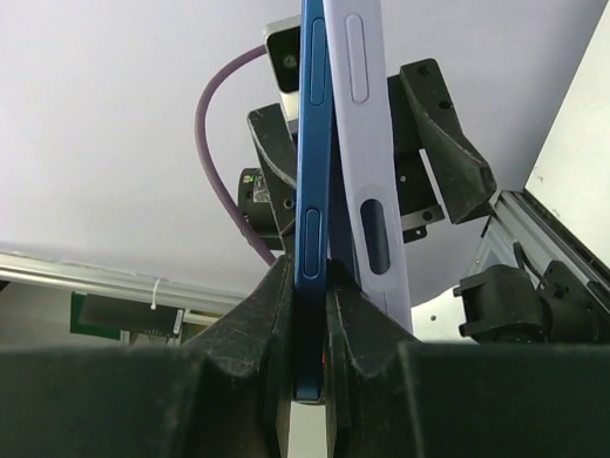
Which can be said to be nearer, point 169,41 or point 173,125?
point 169,41

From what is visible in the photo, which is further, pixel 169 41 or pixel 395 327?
pixel 169 41

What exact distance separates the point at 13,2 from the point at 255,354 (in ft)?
2.312

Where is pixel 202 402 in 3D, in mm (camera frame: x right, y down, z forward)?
(-8, 14, 38)

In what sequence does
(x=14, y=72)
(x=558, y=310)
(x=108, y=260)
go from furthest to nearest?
(x=108, y=260) > (x=14, y=72) > (x=558, y=310)

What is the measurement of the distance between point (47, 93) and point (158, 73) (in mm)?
163

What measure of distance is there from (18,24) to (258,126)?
0.525m

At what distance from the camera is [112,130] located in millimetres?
677

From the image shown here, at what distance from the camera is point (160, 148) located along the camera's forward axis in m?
0.691

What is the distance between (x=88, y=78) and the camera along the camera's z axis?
25.11 inches

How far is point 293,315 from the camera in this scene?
4.44 inches

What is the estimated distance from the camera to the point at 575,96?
596 millimetres

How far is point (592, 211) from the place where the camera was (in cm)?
53.4

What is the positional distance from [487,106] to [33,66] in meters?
0.649

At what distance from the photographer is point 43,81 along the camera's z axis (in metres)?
0.640

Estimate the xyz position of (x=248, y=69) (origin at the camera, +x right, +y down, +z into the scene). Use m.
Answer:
(-0.079, -0.221, 0.636)

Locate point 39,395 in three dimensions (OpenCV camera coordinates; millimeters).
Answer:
(-18, 11, 32)

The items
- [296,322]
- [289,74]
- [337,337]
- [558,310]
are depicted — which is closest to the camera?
[337,337]

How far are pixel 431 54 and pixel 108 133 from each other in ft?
1.579

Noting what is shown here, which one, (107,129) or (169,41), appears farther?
(107,129)

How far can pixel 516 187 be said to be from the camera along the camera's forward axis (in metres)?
0.741

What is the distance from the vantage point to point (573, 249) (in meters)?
0.558

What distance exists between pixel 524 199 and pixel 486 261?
4.91 inches
